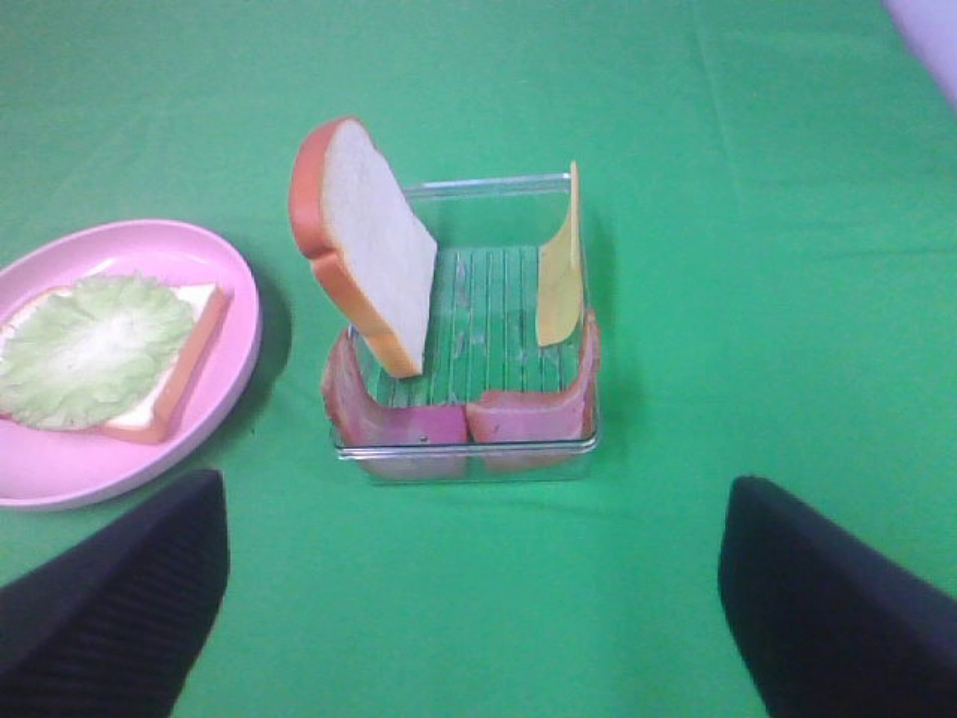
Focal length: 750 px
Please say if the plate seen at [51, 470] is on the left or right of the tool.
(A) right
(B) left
B
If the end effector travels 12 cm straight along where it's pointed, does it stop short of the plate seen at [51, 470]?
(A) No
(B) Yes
B
